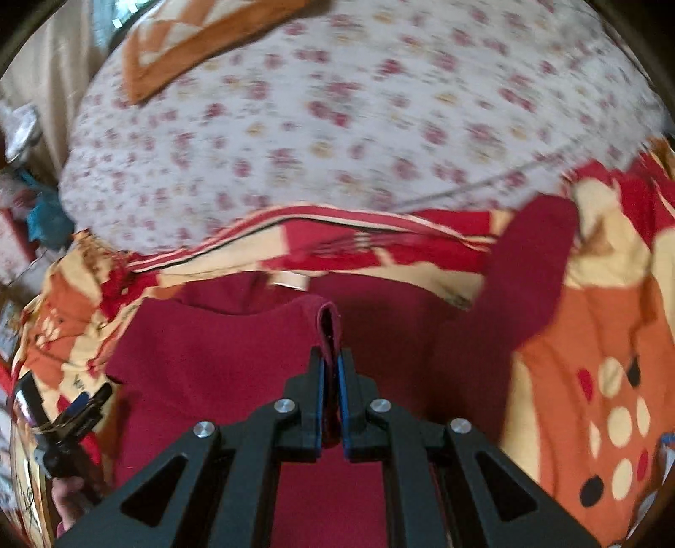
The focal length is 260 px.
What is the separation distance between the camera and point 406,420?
0.07m

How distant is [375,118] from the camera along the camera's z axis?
0.26 meters

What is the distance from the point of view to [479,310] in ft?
0.53

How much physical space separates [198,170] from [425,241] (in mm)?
345

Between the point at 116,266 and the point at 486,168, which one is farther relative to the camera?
the point at 116,266

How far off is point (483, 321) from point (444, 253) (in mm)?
134

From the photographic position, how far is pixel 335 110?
10.41 inches

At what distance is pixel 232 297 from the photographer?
11.89 inches

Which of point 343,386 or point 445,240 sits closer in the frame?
point 343,386

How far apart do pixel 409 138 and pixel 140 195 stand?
491mm

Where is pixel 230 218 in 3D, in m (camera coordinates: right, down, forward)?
(-0.144, -0.105, 0.361)

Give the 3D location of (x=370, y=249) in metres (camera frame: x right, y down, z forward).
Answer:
(0.052, -0.046, 0.303)

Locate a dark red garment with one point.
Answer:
(236,363)

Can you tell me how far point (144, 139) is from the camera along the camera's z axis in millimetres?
341

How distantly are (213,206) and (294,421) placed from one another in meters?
0.37

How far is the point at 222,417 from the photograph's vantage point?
0.582 feet

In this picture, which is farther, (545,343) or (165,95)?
(165,95)

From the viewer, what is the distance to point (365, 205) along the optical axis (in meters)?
0.31
